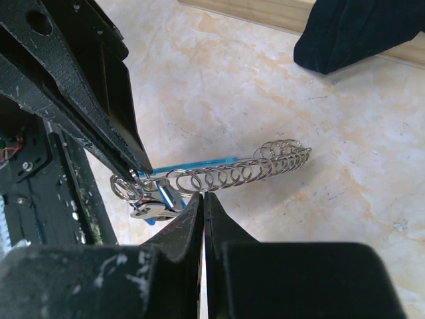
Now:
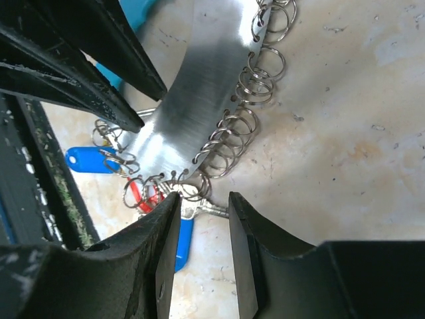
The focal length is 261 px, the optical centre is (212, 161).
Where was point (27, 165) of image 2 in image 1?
[73, 213]
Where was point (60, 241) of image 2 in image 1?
hidden
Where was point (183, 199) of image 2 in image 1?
hidden
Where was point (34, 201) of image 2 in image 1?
[74, 240]
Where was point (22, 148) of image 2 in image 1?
[71, 201]
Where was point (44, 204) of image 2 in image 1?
[83, 243]
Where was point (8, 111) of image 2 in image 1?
[64, 175]
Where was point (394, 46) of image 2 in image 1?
[308, 143]
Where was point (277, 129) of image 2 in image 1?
[251, 186]
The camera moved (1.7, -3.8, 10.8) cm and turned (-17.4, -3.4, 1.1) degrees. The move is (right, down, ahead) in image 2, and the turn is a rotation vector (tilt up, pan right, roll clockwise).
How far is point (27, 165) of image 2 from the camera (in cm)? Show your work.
In image 1: (73, 213)
Lens distortion: small
With the camera's turn undone = (73, 213) rotated by (17.4, 3.4, -1.1) degrees = (94, 135)
Shift in x = 94 - 27 = 67 px
Pixels from centre = 94 - 212 = -118 px
Depth = (focal length * move right - pixels from centre * move ahead) / shift = (261 * 1.7 - (-118) * 10.8) / 67 = (443.7 - (-1274.4)) / 67 = 1718.1 / 67 = 25.6 cm
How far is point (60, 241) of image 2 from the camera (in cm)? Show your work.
In image 1: hidden, so can't triangulate
Estimated depth ≈ 23.8 cm
